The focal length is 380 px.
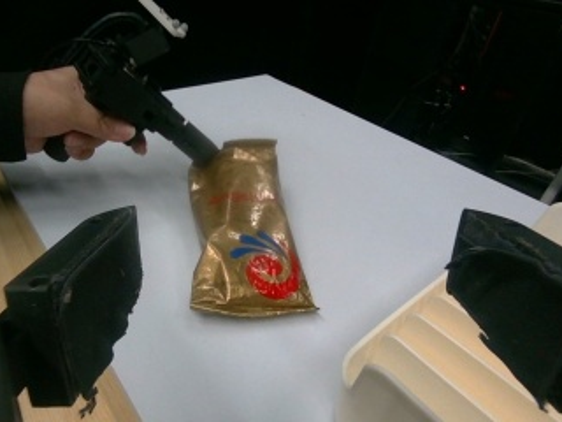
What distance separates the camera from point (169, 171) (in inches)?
16.96

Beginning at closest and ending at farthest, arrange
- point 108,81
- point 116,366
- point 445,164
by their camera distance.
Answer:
point 116,366
point 108,81
point 445,164

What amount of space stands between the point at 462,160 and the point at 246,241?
194.0 cm

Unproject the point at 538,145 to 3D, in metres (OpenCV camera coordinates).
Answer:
(1.272, -0.327, 1.971)

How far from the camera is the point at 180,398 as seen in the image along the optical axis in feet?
0.744

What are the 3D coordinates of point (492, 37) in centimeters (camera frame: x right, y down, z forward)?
(99.0, -81.4, 185.1)

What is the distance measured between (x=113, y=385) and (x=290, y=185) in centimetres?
27.7

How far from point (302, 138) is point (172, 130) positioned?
0.255m

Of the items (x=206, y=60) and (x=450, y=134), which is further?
(x=450, y=134)

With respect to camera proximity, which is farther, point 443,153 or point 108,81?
point 443,153

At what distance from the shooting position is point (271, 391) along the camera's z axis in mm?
239

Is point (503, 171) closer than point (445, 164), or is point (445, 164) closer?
point (445, 164)

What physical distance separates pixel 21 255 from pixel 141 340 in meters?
0.153

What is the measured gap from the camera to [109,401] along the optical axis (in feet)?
0.732

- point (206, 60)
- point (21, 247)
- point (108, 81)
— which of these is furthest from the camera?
point (206, 60)

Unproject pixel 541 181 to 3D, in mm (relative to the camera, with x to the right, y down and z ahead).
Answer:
(1229, -137, 1881)

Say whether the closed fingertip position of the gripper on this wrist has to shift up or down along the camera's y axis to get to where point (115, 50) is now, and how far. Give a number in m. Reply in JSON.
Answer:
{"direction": "up", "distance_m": 0.134}

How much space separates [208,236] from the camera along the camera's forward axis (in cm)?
31.3

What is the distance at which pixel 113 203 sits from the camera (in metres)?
0.369

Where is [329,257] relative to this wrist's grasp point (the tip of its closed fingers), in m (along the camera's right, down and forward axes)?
(0.042, 0.036, 0.236)

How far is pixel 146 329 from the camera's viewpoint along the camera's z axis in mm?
261

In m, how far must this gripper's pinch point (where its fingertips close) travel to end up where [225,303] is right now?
0.172

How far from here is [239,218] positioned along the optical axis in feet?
1.076

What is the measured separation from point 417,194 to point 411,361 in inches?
11.47

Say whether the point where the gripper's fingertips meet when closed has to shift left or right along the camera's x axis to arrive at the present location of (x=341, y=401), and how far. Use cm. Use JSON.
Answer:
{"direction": "right", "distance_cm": 3.1}

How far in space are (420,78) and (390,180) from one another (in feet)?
4.071

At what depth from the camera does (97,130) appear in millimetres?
311
